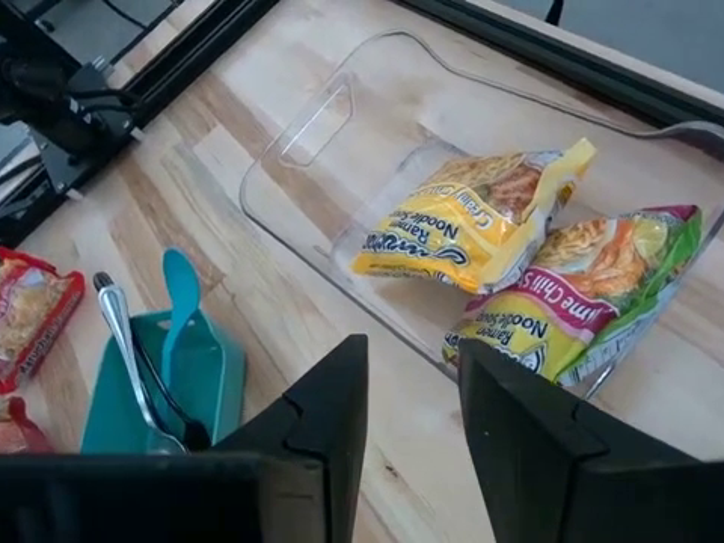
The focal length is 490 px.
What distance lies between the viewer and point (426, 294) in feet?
1.19

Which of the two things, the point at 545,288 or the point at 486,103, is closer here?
the point at 545,288

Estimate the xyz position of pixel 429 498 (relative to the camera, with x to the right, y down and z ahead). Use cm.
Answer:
(4.2, 14.1, 30.2)

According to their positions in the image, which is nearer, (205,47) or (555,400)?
(555,400)

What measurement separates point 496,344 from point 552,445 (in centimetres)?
19.4

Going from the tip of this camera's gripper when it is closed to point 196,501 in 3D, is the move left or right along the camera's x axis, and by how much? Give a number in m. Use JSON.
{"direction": "left", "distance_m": 0.024}

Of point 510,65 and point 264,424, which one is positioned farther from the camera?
point 510,65

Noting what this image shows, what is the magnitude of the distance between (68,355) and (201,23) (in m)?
0.44

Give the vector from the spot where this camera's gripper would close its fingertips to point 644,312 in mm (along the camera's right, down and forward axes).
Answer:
(111, -1, 101)

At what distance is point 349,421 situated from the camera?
74mm

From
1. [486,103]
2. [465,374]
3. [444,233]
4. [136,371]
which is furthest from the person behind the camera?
[486,103]

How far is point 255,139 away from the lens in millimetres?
524

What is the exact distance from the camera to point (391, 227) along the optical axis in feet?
1.05

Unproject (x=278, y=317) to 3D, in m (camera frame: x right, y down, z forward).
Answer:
(-0.070, 0.039, 0.410)

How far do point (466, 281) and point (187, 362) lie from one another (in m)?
0.25

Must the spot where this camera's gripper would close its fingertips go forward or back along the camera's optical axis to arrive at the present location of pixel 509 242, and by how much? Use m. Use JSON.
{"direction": "forward", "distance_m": 0.155}

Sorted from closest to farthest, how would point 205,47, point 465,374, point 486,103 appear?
1. point 465,374
2. point 486,103
3. point 205,47

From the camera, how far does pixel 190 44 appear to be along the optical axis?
0.64 m

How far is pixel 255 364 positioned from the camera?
0.40m

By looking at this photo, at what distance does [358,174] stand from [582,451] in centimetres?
40.2

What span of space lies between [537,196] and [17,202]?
2.091 ft

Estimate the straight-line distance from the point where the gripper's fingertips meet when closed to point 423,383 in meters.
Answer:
0.24

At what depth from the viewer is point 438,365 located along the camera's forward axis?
1.105ft

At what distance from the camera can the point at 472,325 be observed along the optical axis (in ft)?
0.96

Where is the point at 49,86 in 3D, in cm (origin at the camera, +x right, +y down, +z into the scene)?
(-34.0, -20.1, 53.4)

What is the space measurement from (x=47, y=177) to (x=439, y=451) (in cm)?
60.8

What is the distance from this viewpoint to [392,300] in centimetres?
37.3
